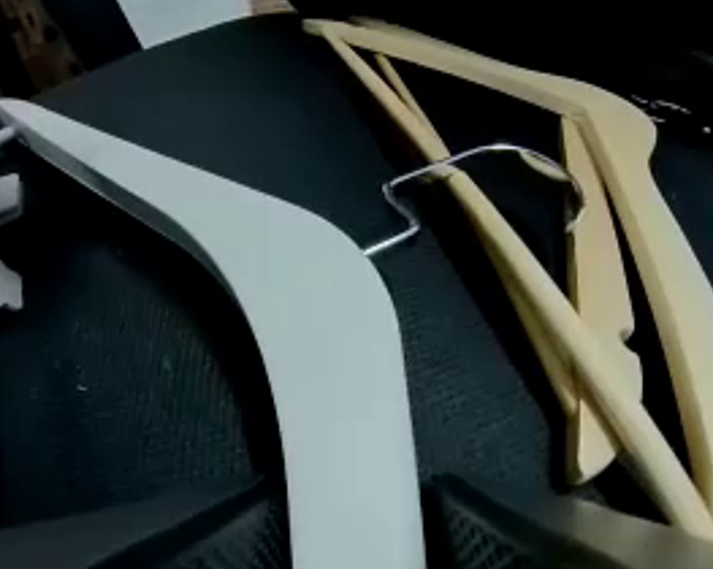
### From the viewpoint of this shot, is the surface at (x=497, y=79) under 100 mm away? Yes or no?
No

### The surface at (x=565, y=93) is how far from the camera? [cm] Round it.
21 cm

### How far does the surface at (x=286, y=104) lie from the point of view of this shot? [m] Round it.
0.21 m

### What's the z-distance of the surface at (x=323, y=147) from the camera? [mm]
176 mm

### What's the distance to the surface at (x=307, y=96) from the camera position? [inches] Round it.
8 in

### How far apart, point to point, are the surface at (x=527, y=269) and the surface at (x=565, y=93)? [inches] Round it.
6 in

